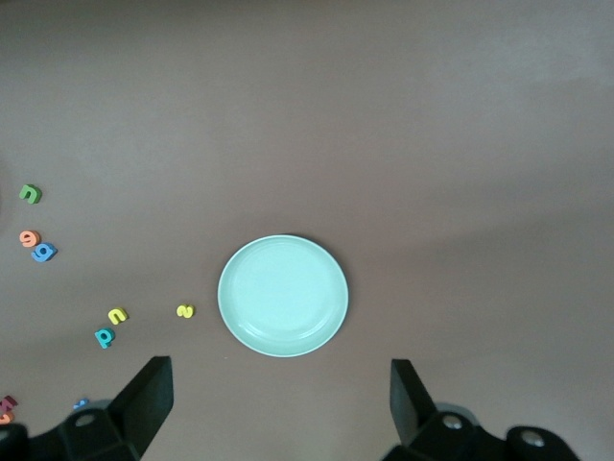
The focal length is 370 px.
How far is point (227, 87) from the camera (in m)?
0.526
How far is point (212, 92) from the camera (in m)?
0.528
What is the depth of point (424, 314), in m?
0.591
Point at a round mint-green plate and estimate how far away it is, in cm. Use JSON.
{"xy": [282, 290], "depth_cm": 58.3}
